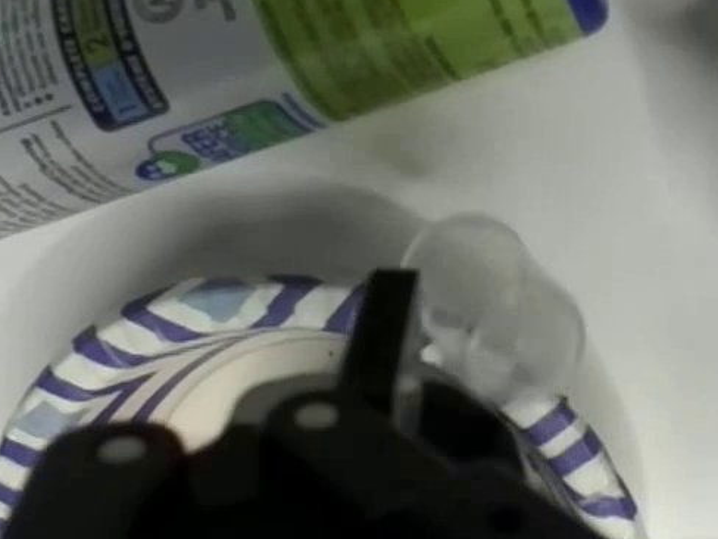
Measured in 3D, the distance from pixel (511, 224) to the patterned plate at pixel (105, 363) is 9.2 cm.
The distance of pixel (140, 65) from pixel (639, 429) is about 14.2 cm.
The z-distance from the camera to pixel (247, 44) is 18.7 cm.
In this photo, of pixel (368, 373) and the patterned plate at pixel (105, 363), the more distant one is the patterned plate at pixel (105, 363).
